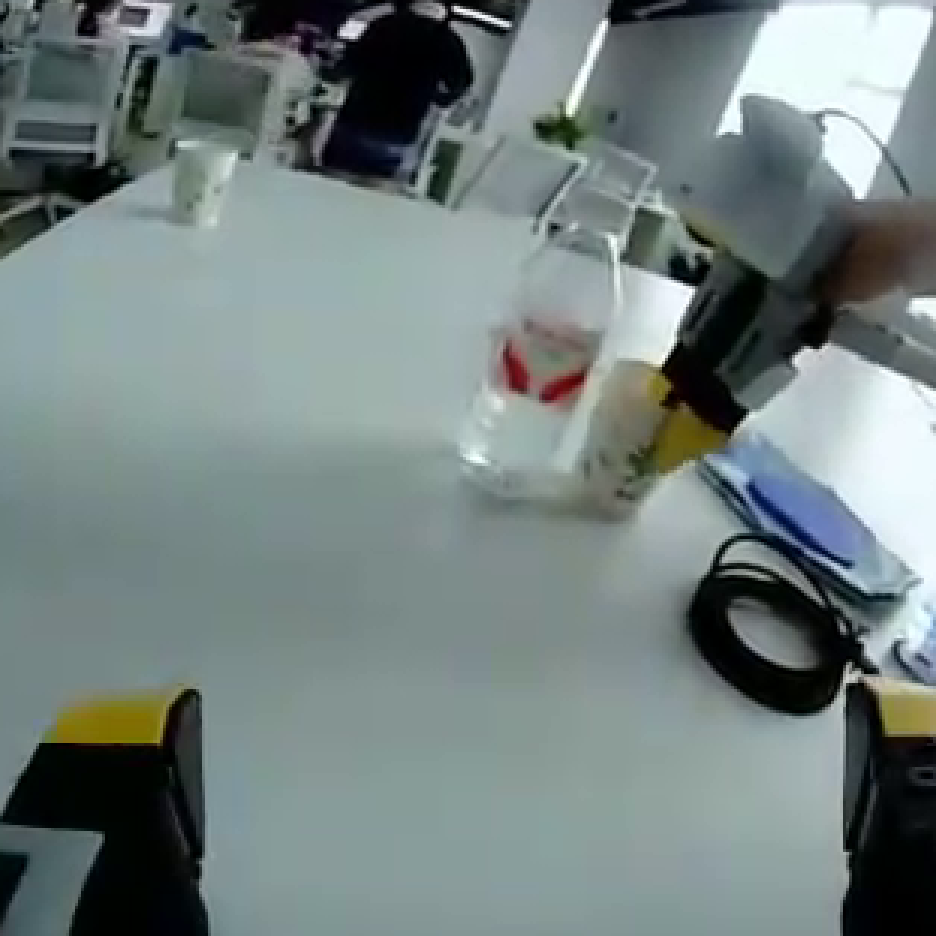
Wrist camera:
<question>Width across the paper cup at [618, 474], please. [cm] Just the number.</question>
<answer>4.3</answer>
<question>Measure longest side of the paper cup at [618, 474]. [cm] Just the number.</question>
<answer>9.4</answer>
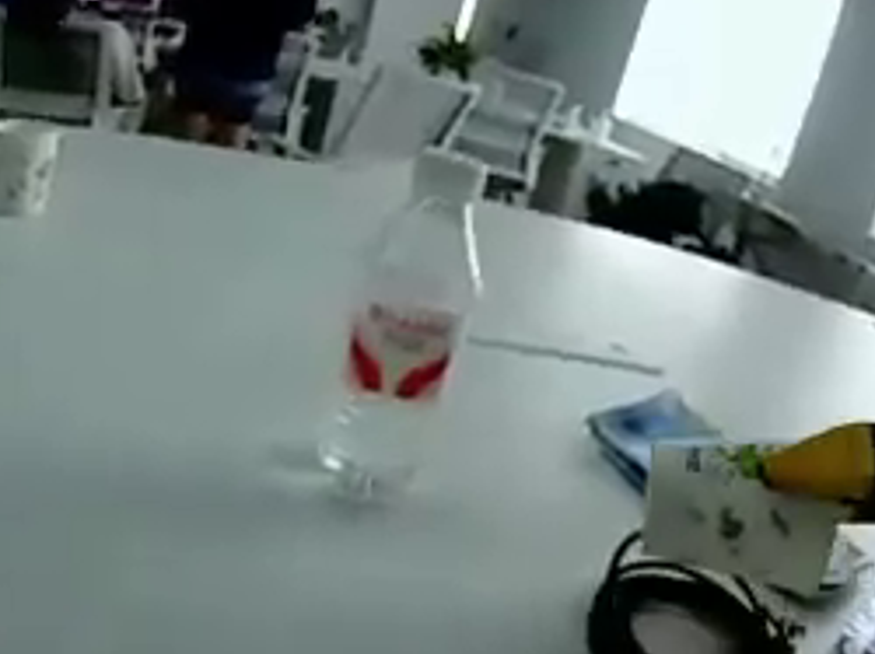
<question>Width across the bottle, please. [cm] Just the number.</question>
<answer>4.9</answer>
